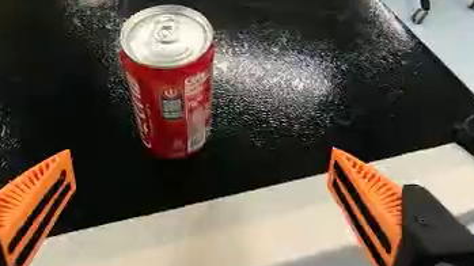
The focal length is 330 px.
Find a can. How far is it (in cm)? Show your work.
Pixel: (167, 40)
Opposite edges: (126, 82), (211, 82)
Apparent span = 211 - 126 = 85 px
Physical span ≈ 5.1 cm
Distance from the camera = focal length * physical span / apparent span = 330 * 5.1 / 85 = 19.8 cm
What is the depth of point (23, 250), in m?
0.134
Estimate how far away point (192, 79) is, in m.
0.188
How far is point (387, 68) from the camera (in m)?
0.316
